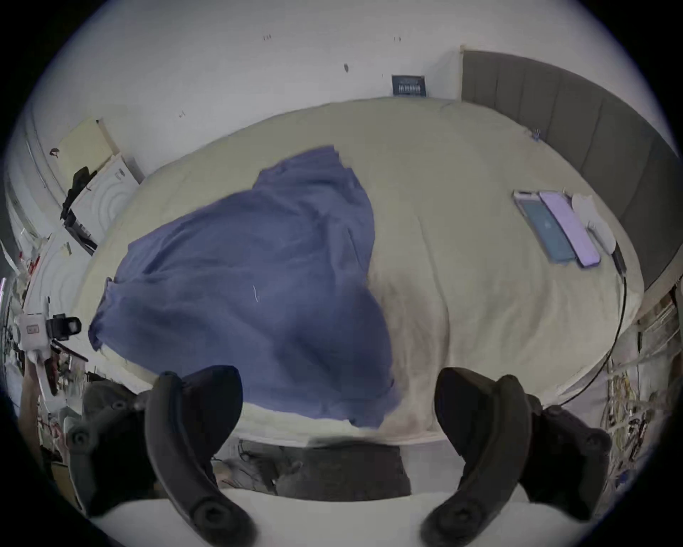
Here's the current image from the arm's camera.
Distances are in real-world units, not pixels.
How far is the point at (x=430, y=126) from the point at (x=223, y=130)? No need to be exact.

approximately 44 inches

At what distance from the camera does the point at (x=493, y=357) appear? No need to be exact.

approximately 6 inches

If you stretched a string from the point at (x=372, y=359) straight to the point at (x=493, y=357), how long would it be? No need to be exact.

approximately 5 inches

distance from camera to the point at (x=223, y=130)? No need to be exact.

approximately 33 inches

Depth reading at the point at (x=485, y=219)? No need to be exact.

approximately 9 inches

